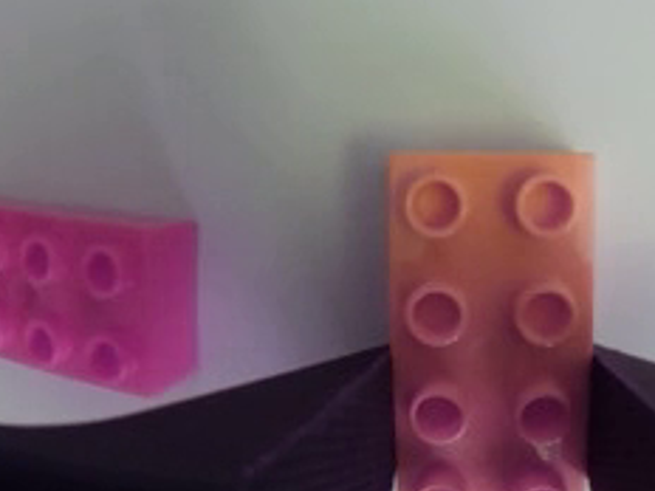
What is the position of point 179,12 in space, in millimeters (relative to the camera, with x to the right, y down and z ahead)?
(-32, -46, 124)

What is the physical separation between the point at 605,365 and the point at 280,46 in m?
0.081

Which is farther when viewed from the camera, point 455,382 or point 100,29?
point 100,29

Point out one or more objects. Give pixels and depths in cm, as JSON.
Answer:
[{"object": "orange brick", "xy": [489, 266], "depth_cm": 10.1}]

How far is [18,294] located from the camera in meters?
0.119

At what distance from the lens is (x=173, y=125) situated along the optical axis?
0.417 ft

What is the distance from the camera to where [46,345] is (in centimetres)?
11.8

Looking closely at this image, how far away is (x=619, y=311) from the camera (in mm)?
107

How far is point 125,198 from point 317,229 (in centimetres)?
4.3

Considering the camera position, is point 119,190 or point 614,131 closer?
point 614,131

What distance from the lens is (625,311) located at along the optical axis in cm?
10.7

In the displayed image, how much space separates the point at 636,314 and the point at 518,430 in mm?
31

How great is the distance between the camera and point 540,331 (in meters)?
0.099

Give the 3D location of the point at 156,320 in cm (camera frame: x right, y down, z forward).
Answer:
(-3.2, 1.4, 11.5)

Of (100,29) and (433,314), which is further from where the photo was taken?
(100,29)

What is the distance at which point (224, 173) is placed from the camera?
0.125 metres

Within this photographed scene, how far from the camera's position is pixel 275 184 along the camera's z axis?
12.2 cm

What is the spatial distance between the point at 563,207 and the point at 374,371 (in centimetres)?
3.9
